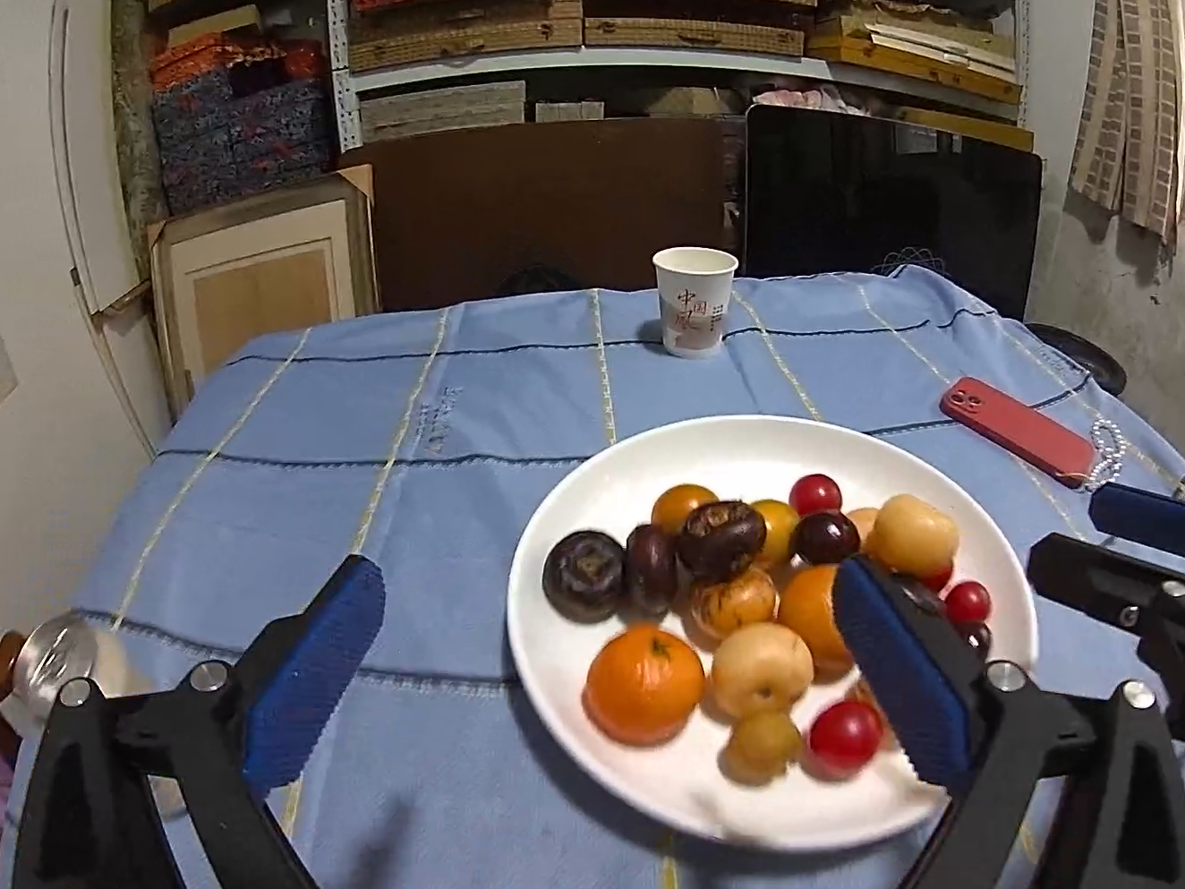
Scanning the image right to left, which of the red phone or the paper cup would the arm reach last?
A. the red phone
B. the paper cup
B.
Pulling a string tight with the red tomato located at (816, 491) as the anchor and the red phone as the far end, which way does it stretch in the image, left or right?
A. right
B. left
A.
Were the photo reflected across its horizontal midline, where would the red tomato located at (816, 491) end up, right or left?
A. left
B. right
B.
